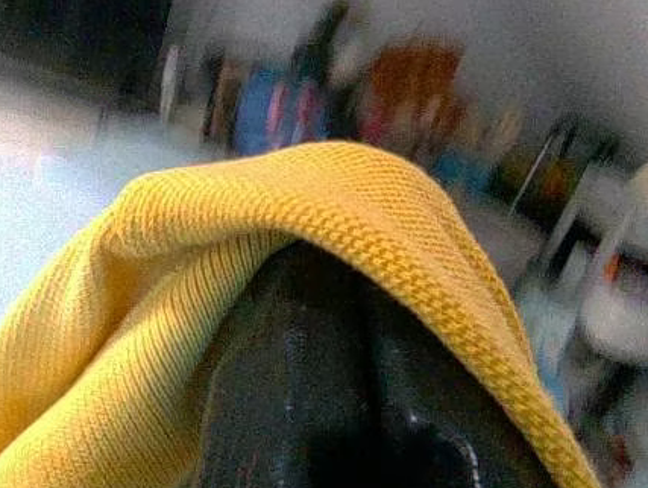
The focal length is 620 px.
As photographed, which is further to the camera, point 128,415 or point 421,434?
point 128,415

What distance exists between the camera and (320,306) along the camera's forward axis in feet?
0.228

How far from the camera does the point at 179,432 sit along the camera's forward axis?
83 millimetres

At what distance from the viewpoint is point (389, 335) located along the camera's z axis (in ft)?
0.220

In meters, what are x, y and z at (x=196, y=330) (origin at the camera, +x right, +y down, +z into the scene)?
(-0.017, 0.011, 0.081)

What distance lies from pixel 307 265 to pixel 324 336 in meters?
0.013

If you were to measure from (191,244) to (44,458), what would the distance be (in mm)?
35

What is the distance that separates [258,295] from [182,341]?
1.2 cm

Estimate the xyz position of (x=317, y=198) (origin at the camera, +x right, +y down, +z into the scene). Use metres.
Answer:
(-0.001, -0.005, 0.071)

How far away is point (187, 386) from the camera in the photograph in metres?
0.082

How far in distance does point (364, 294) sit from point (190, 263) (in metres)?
0.026

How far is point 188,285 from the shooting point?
83mm

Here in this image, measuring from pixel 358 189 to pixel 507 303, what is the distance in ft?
0.096

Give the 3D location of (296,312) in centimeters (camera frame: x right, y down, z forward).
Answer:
(-0.3, 0.7, 6.8)

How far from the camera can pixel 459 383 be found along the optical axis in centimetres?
6.3

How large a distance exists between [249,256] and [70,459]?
3.6 centimetres

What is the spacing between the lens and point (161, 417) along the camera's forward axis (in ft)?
0.269

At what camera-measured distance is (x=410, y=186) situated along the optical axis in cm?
8.5

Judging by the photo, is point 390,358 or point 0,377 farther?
point 0,377

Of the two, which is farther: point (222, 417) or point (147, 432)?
point (147, 432)

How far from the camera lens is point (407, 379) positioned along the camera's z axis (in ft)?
0.206
